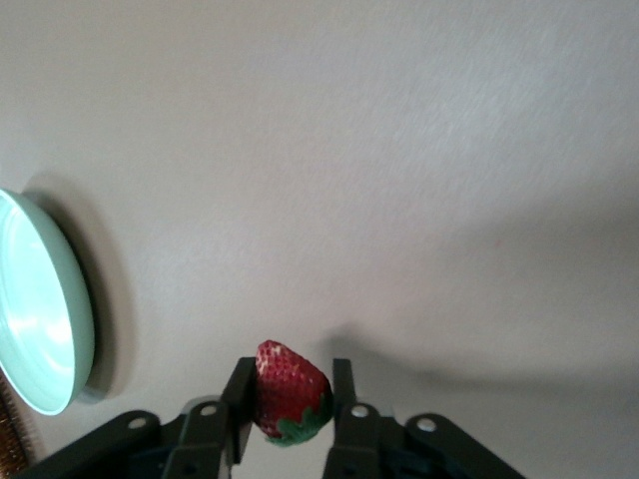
Checking: how far is the spot at (499, 350) from my camera right now?
a. 7.6cm b. 13.7cm
b. 13.7cm

Which is farther from the spot the photo was taken from, the spot at (135, 109) or the spot at (298, 222)?
a. the spot at (135, 109) b. the spot at (298, 222)
a. the spot at (135, 109)

What's the depth of the spot at (196, 22) in this frame?
a. 19.0cm b. 10.7cm
a. 19.0cm

What's the z-distance of the spot at (590, 397) from the camera?
a. 12.3cm b. 6.3cm
a. 12.3cm

How do the spot at (72, 433) and the spot at (209, 236) compare, which is closer to the camera?
a. the spot at (209, 236) b. the spot at (72, 433)
a. the spot at (209, 236)

How far is it from the spot at (590, 397) over to the spot at (298, 222)?
a. 12.6cm b. 25.7cm
a. 12.6cm

how far is the spot at (135, 109) from the spot at (72, 433) in real life
a. 33.8cm b. 61.6cm c. 112.5cm d. 205.3cm
a. 33.8cm

